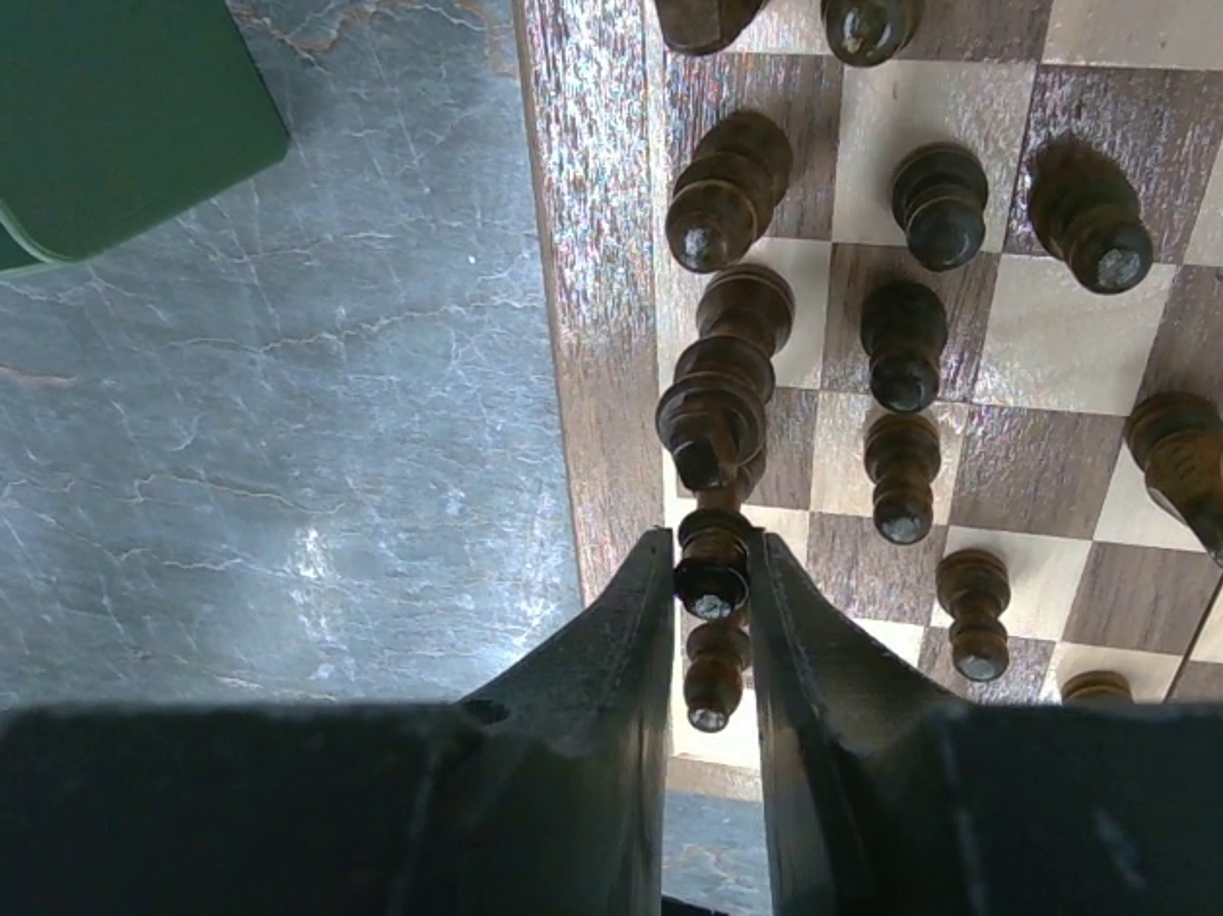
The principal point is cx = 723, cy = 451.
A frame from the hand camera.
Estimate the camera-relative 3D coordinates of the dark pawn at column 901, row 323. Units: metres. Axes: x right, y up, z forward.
[0.031, 0.022, 0.145]
